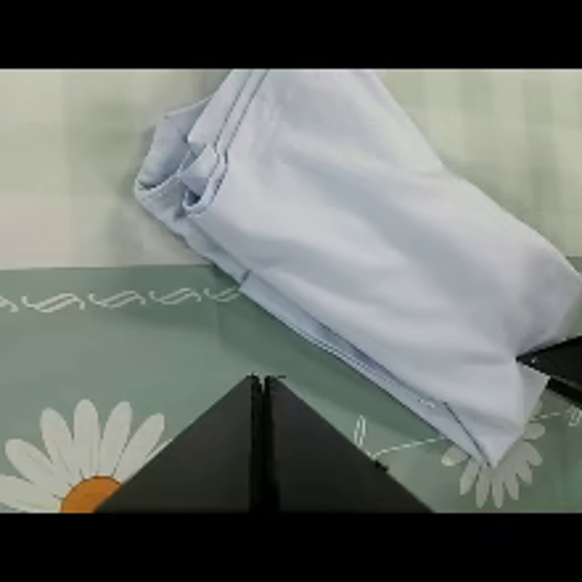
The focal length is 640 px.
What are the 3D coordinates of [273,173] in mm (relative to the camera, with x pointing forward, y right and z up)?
(378, -10, 70)

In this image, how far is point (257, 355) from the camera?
1.274ft

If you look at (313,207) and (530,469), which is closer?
(313,207)

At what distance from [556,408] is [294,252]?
297mm

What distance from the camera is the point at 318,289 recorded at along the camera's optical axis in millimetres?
393

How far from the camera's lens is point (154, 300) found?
0.356 metres

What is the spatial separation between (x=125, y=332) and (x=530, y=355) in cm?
28.8

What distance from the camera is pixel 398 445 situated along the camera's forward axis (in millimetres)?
442

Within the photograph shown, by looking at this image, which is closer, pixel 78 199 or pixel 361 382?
pixel 78 199

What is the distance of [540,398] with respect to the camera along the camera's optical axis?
20.74 inches

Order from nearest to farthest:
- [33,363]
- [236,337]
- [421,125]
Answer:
[33,363], [236,337], [421,125]

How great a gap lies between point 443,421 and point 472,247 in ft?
0.434

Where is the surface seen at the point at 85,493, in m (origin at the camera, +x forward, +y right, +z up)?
(0.325, -0.106, -0.105)

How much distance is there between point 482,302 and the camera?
43.5cm

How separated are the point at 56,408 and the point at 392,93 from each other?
31.6cm

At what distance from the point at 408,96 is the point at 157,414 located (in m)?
0.293

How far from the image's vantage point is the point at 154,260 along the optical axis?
0.358m

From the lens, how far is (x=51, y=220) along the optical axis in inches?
12.96

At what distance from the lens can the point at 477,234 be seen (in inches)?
16.72

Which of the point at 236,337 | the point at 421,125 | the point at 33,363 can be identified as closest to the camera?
the point at 33,363

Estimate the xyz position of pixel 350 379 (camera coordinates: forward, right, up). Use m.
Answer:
(0.425, 0.040, -0.059)

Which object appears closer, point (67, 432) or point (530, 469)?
point (67, 432)

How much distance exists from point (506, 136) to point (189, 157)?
291 mm
